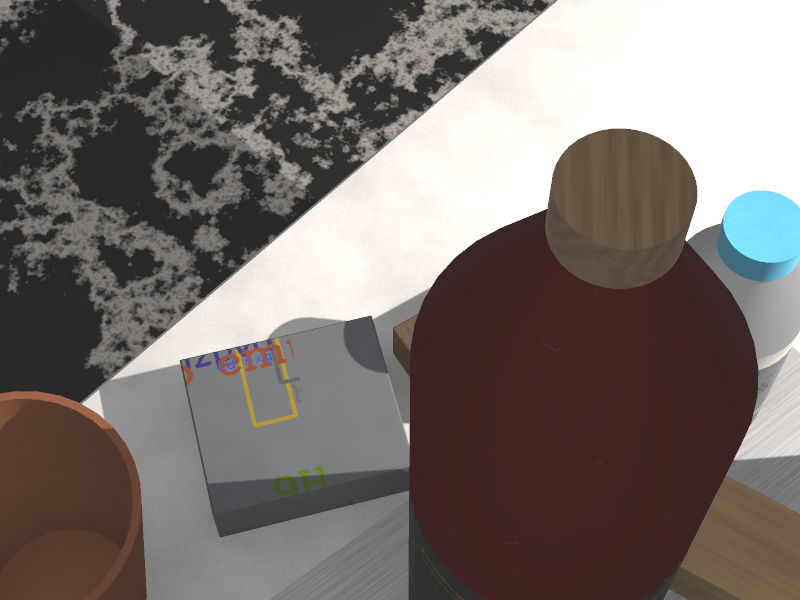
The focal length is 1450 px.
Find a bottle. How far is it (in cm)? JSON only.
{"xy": [576, 390], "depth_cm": 32.6}
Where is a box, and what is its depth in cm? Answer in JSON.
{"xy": [296, 425], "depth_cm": 58.4}
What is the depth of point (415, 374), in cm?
36.3
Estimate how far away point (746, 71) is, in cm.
70.4
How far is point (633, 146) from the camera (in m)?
0.30
